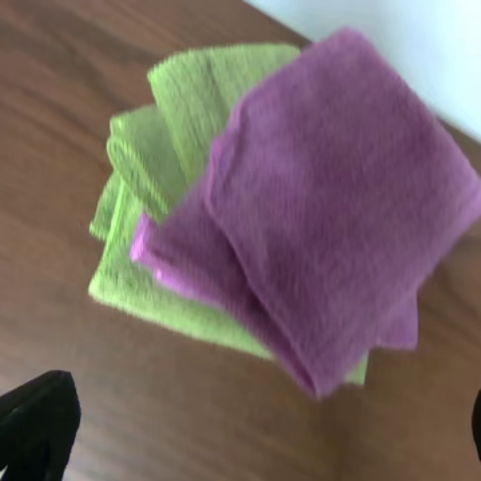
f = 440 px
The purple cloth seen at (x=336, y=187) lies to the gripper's right.
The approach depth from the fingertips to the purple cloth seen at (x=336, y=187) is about 4.6 in.
